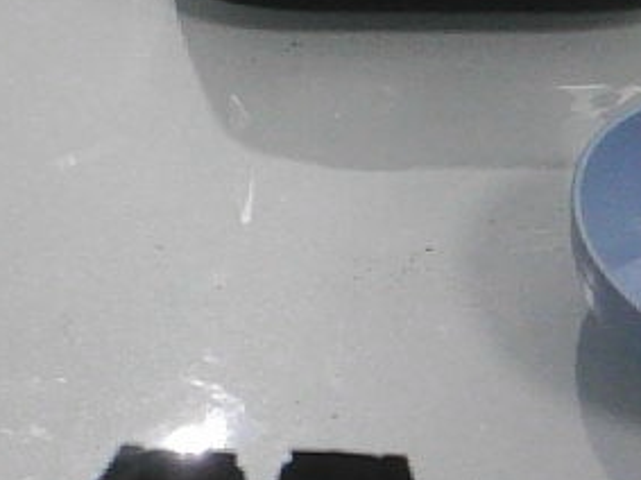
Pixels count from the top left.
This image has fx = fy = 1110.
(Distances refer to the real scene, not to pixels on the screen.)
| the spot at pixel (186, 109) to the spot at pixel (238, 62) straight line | 4 centimetres |
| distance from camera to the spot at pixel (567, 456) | 39 centimetres |
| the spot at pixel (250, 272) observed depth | 44 centimetres |
